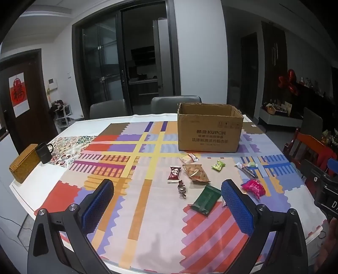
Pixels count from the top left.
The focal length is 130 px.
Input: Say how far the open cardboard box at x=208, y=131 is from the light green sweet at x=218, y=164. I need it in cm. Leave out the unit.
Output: 12.0
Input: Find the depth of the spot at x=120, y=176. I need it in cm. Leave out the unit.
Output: 40.6
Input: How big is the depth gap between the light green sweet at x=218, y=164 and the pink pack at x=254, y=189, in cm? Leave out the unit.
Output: 12.2
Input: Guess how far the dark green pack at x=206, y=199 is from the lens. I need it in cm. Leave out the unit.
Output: 30.4
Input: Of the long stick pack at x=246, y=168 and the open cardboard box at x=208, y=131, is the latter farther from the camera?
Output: yep
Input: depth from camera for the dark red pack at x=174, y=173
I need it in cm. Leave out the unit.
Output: 38.5
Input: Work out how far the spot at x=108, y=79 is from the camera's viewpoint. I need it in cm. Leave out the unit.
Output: 159.0
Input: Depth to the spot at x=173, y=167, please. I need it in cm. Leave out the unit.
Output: 40.7
